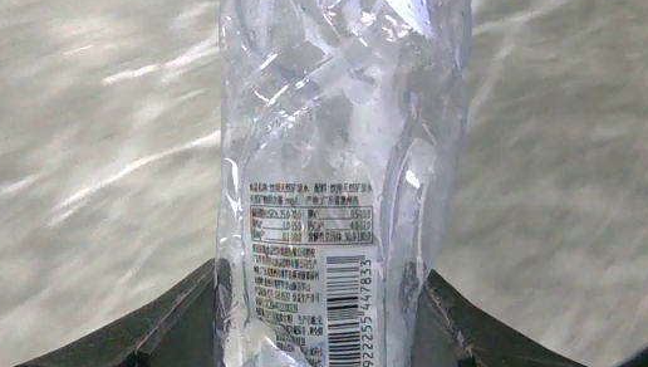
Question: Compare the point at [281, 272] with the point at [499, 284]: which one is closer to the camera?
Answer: the point at [281, 272]

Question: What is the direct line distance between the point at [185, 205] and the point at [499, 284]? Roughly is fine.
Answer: Straight line: 12 centimetres.

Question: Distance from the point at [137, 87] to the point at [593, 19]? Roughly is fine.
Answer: approx 18 centimetres

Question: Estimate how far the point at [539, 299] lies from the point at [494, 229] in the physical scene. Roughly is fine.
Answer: I'd say 3 centimetres.

